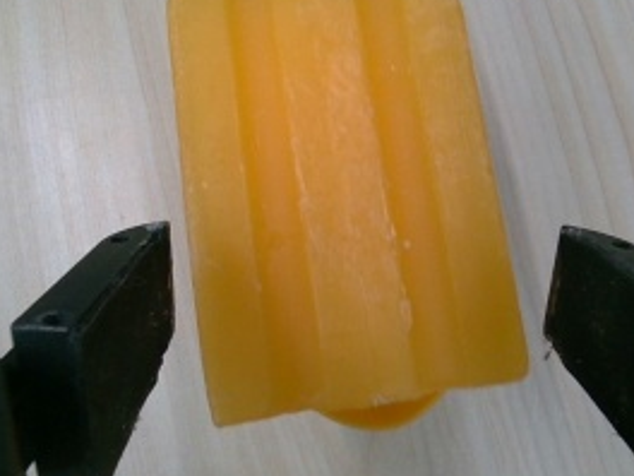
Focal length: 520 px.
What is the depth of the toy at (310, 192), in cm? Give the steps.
Real size ≈ 6.8 cm
Opposite edges: (185, 206), (493, 172)
Apparent size = √((493 - 185)² + (206 - 172)²) = 310 px
Distance from the camera = focal length × real size / apparent size = 520 × 6.8 / 310 = 11.4 cm
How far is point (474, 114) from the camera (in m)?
0.117
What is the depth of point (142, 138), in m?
0.203
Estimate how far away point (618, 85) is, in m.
0.206
